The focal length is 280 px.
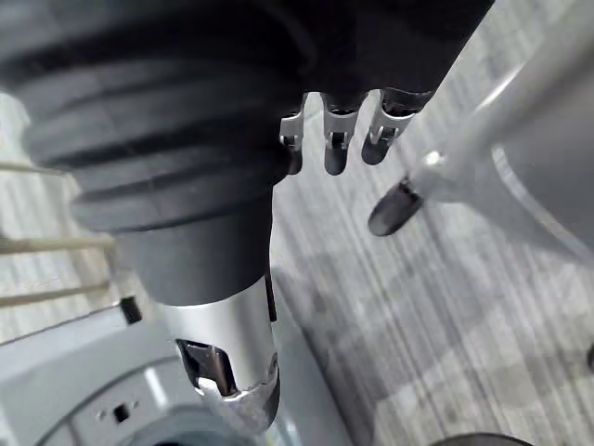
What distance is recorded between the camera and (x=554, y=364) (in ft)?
1.706

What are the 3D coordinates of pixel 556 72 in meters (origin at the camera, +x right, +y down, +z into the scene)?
(0.096, -0.057, 0.098)

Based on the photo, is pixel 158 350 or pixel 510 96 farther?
pixel 158 350

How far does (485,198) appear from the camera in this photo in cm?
21.0

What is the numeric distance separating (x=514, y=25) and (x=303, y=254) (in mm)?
602

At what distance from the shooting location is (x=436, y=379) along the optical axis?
61.2cm

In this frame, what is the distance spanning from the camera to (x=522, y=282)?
20.81 inches

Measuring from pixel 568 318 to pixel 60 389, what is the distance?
0.773m

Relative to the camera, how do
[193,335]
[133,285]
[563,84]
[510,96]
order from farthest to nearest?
1. [133,285]
2. [510,96]
3. [563,84]
4. [193,335]

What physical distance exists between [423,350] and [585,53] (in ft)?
2.130

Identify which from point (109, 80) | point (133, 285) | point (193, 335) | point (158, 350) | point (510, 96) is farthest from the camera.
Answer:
point (133, 285)

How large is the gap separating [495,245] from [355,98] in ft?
1.865

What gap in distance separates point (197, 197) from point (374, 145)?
0.132 metres

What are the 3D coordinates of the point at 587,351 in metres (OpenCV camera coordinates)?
(0.540, 0.215, 0.494)

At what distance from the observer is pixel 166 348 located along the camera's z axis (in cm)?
39.0

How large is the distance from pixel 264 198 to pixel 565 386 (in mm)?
754

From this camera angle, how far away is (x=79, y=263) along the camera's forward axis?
1.084 metres

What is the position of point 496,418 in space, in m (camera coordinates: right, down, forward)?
(0.426, 0.383, 0.572)

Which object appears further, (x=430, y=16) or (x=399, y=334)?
(x=399, y=334)

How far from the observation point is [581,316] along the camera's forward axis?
1.623 ft

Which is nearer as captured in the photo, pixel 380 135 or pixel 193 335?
pixel 193 335

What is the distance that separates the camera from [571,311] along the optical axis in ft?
1.642

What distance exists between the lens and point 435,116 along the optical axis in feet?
1.828
